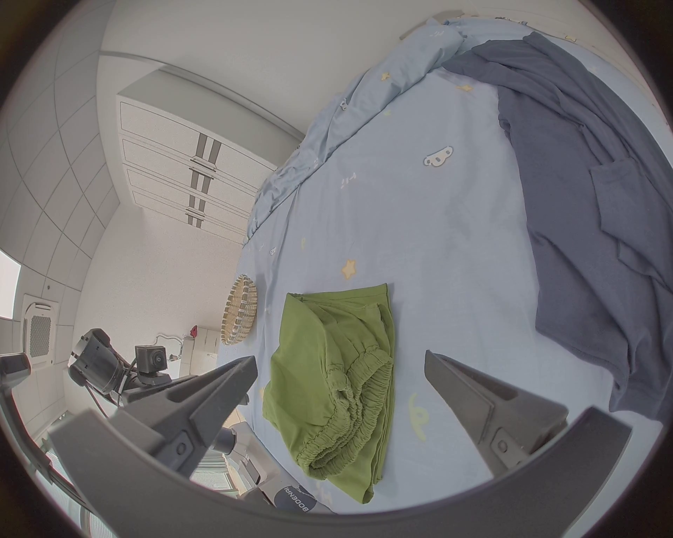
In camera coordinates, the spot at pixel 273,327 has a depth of 462mm.
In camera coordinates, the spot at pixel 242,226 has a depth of 1992mm.
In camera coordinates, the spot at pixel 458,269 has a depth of 176mm.
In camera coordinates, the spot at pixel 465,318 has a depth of 155mm.
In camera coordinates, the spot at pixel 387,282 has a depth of 245mm.
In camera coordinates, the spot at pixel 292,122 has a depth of 1330mm.
